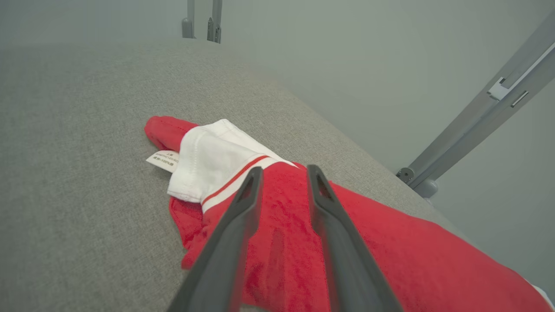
- Let me check the distance from the garment at <390, 255> to the spot at pixel <79, 182>.
a. 25.2 cm b. 99.8 cm c. 50.2 cm d. 198.5 cm
- a.
- Find the distance between the spot at pixel <372, 146> and the camera.
a. 94.8 cm b. 144.6 cm c. 40.7 cm d. 62.1 cm
- d.
- In this picture, how far from the camera is the spot at pixel <121, 190>?
a. 39.4 cm b. 85.6 cm c. 18.1 cm
- c.
- How far away does the garment at <390, 255> sit from the point where this was shot?
a. 14.4 cm b. 8.6 cm
- a.
- distance camera the spot at pixel <100, 238>
a. 15.3 cm b. 23.3 cm c. 10.0 cm d. 35.7 cm
- a.
- Which is the far one, the spot at pixel <105, 140> or the spot at pixel <79, 182>?
a. the spot at pixel <105, 140> b. the spot at pixel <79, 182>
- a.
- What's the camera's distance to the spot at pixel <132, 229>?
a. 16.1 cm b. 34.4 cm
- a.
